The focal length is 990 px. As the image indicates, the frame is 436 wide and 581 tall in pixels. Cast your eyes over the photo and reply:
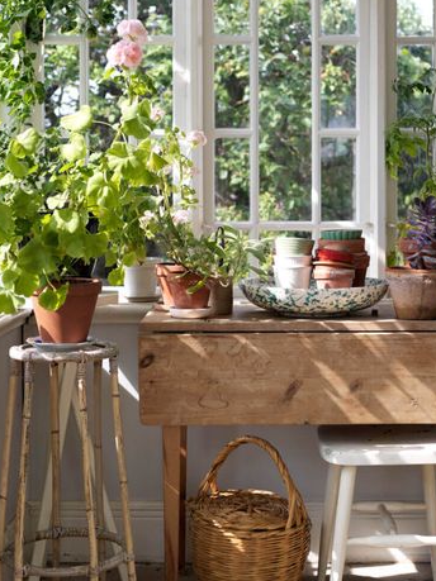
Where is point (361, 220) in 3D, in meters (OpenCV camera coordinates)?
(0.50, -0.24, 3.40)

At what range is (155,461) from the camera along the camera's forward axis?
11.0ft

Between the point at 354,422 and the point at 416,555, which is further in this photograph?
the point at 416,555

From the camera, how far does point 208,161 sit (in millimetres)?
3396

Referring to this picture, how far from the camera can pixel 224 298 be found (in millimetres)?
2889

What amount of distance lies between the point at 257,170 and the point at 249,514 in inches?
46.8

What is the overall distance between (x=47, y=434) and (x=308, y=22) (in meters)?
1.66

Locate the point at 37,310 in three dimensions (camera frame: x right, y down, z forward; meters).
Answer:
(-0.47, 0.05, 2.61)

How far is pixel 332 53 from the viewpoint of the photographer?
3383 mm

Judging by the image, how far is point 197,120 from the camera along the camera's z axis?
3.34 meters

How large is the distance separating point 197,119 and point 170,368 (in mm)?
1001

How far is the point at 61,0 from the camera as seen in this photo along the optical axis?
10.1 feet

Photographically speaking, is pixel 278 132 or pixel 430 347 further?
pixel 278 132

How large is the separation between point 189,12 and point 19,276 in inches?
53.8

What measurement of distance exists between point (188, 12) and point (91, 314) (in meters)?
1.24

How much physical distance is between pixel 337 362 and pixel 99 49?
1.43m

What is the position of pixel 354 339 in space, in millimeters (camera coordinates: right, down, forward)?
(375, 136, 2729)

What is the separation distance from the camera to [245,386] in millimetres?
2729

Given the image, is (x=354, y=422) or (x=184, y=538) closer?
(x=354, y=422)

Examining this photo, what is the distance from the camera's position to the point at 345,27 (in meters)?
3.38

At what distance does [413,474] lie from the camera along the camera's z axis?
3357mm
